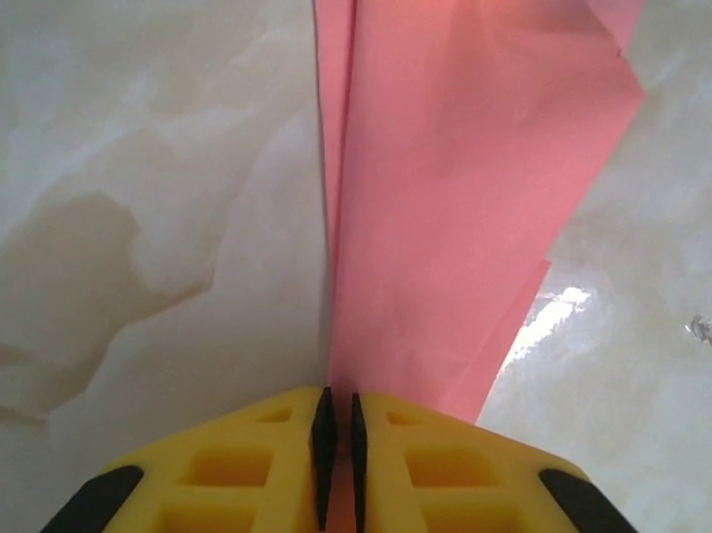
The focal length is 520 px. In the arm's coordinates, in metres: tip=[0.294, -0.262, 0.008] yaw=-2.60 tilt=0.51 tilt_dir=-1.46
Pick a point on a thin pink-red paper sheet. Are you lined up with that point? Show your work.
Thin pink-red paper sheet: at (481, 101)
Going straight down, the gripper lands at: (341, 416)
Gap right in the picture: about 0.026 m
Gap up in the picture: about 0.059 m
Picture right, in the arm's axes = (cos(yaw), sin(yaw)) = (cos(-2.60), sin(-2.60)) = (-0.857, -0.516)
Picture up, in the arm's axes = (-sin(yaw), cos(yaw)) = (0.516, -0.857)
Move = gap right * picture right + gap up * picture up = 0.026 * (-0.857, -0.516) + 0.059 * (0.516, -0.857) = (0.008, -0.064) m
New position = tip + move = (0.294, -0.262) + (0.008, -0.064) = (0.302, -0.326) m
Length of the move = sqrt(0.008^2 + (-0.064)^2) = 0.064 m
Lined up (within 0.02 m)? 0.064 >= 0.02, so no
